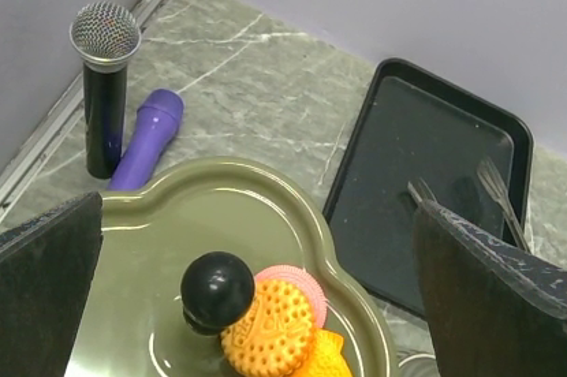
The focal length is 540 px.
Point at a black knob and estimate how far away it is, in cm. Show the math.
Pixel: (216, 282)
Edge pixels: (187, 320), (244, 263)
Size in the image = sqrt((244 - 187)**2 + (320 - 263)**2) = 81 px
Physical size ~ 3.2 cm
Depth = focal length * physical size / size in the image = 540 * 3.2 / 81 = 21.3 cm
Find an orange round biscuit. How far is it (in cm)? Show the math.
Pixel: (268, 343)
Edge pixels: (242, 375), (302, 292)
Size in the image = sqrt((302 - 242)**2 + (375 - 292)**2) = 102 px
Physical size ~ 4.7 cm
Depth = focal length * physical size / size in the image = 540 * 4.7 / 102 = 24.9 cm
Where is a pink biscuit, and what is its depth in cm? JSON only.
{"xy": [298, 277], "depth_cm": 28.8}
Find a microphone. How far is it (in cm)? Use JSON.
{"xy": [104, 33], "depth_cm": 39.8}
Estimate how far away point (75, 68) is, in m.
0.63
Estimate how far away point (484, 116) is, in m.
0.75
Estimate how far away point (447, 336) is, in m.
0.12
